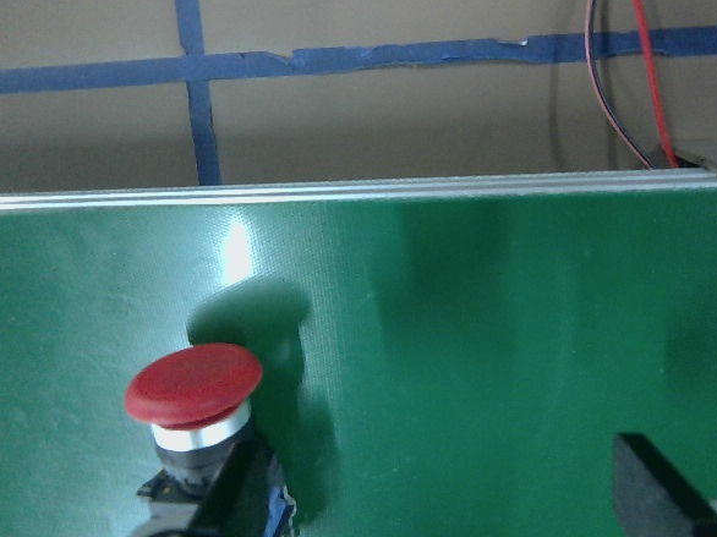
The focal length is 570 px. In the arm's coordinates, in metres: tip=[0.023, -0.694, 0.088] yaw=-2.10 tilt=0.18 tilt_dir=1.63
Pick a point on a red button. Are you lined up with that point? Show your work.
Red button: pixel (191, 389)
Spot straight below the gripper: (441, 412)
Offset right in the image: about -0.071 m
Offset up in the image: about 0.015 m
Image right, in the arm's axes = (cos(yaw), sin(yaw)) = (cos(-2.10), sin(-2.10)) = (-0.505, -0.863)
Image up, in the arm's axes = (-sin(yaw), cos(yaw)) = (0.863, -0.505)
Move = offset right * image right + offset up * image up = -0.071 * (-0.505, -0.863) + 0.015 * (0.863, -0.505) = (0.049, 0.054) m
Target = tip + move = (0.023, -0.694) + (0.049, 0.054) = (0.072, -0.640) m
Distance to move = sqrt(0.049^2 + 0.054^2) = 0.073 m
Lined up (within 0.02 m)? 0.073 >= 0.02, so no
